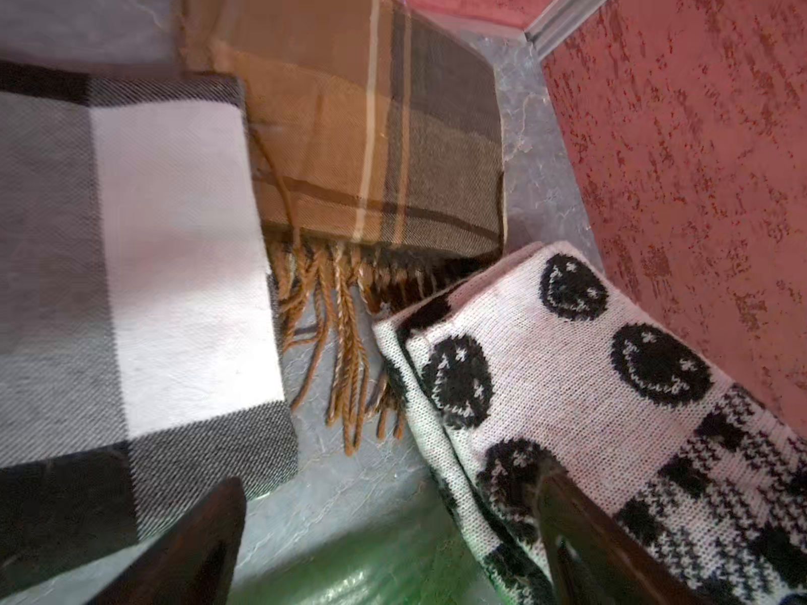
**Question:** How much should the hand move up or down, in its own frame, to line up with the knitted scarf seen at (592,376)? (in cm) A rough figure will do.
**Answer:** The gripper's vertical error to the knitted scarf seen at (592,376), expressed in its own frame, is 7 centimeters down.

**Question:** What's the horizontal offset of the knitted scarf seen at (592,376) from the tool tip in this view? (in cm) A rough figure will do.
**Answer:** About 14 centimeters to the right.

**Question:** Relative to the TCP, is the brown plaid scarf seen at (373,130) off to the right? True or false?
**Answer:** false

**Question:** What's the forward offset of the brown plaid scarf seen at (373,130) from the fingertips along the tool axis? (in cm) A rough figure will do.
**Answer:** 23 centimeters from the fingertips.

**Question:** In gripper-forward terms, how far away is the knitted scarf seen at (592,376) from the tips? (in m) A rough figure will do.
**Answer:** Something like 0.13 meters.

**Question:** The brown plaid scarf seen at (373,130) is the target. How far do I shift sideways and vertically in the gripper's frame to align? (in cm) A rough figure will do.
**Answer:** Move the gripper 1 centimeter to the left and 8 centimeters up.

